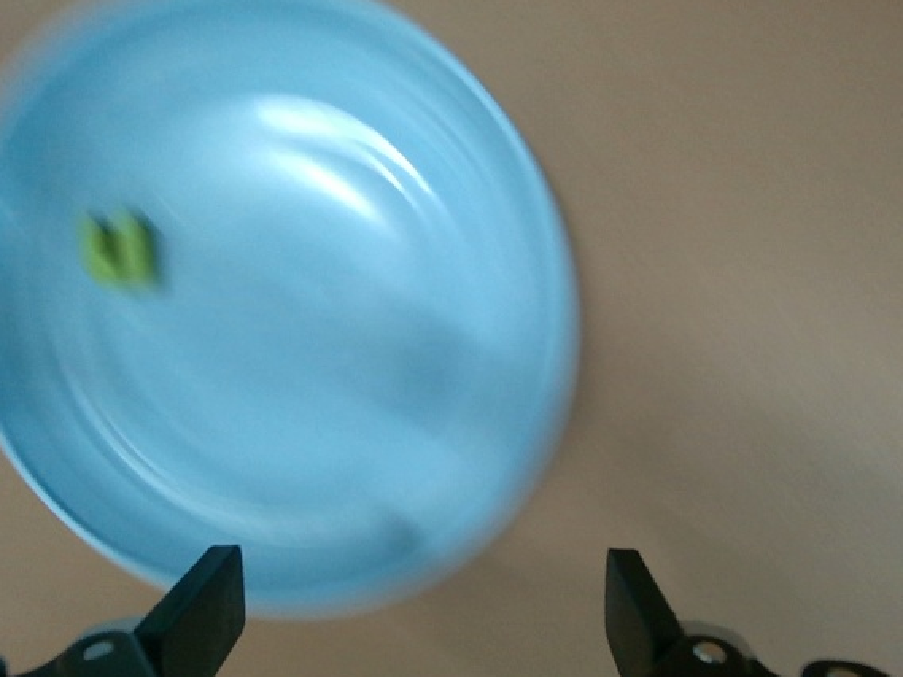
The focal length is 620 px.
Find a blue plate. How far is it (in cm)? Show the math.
Pixel: (472, 201)
Edges: (79, 20), (447, 571)
Size in the image = sqrt((447 - 79)^2 + (571 - 20)^2) = 663 px
True size: about 21.7 cm
Distance = focal length * true size / size in the image = 620 * 21.7 / 663 = 20.3 cm
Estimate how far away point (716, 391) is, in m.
0.21
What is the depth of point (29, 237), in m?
0.21
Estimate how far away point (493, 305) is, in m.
0.20
